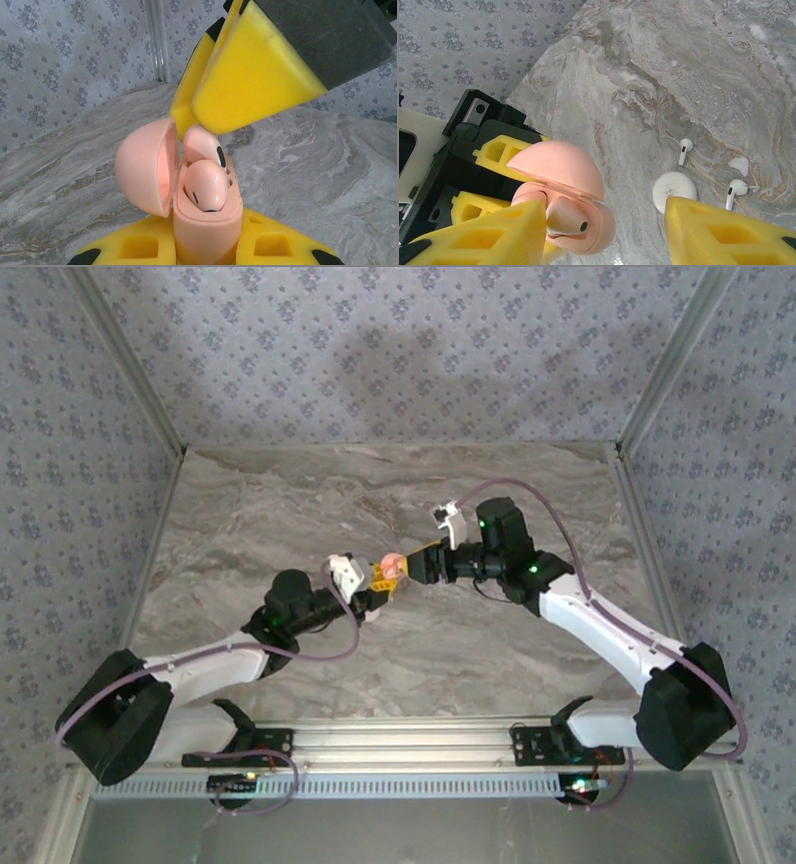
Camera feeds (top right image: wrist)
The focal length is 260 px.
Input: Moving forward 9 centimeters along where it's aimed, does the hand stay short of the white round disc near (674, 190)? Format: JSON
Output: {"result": true}
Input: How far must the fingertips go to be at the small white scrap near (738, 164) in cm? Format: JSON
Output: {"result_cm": 23.5}
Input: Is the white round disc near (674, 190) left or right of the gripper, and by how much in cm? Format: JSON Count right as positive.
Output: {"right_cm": 7.8}
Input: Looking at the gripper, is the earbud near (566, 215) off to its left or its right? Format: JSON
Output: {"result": "left"}
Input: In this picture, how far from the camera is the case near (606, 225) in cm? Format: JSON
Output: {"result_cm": 10.3}
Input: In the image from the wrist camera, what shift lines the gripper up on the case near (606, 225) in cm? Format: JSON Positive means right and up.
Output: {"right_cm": 0.0, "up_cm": -1.3}
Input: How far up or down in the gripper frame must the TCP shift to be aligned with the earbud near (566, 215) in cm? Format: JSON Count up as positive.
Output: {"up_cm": -0.5}
